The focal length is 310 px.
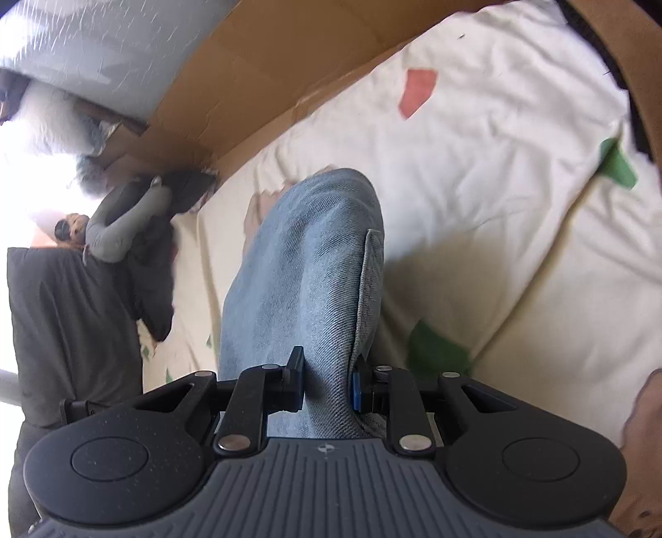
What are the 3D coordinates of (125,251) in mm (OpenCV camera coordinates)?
(-476, -71, 602)

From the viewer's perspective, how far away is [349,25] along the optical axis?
32.9cm

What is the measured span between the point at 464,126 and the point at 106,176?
87.8 centimetres

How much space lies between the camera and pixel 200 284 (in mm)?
508

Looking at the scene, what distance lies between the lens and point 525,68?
0.20 meters

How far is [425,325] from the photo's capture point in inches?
9.08

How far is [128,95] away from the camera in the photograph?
48.8cm

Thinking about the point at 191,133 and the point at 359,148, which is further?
the point at 191,133

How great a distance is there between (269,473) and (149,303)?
665 millimetres

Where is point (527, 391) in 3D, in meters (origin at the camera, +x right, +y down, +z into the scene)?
(0.132, 0.073, 0.165)

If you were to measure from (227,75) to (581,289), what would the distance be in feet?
1.95

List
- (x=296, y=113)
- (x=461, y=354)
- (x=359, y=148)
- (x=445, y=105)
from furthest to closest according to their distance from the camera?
(x=296, y=113), (x=359, y=148), (x=445, y=105), (x=461, y=354)

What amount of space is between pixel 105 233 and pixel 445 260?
2.339ft

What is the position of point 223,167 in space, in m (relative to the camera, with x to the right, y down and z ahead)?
(-0.250, -0.269, 0.660)

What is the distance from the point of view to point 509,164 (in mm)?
206

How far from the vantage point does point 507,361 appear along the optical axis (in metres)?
0.18

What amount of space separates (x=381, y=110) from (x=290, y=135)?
0.577 ft

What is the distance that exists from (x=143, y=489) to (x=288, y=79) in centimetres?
57.0

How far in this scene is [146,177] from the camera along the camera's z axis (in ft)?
2.34

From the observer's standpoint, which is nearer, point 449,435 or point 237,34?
point 449,435

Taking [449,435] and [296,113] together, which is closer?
[449,435]

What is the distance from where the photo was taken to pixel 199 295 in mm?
503

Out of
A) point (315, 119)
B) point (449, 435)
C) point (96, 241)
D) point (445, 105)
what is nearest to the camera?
point (449, 435)
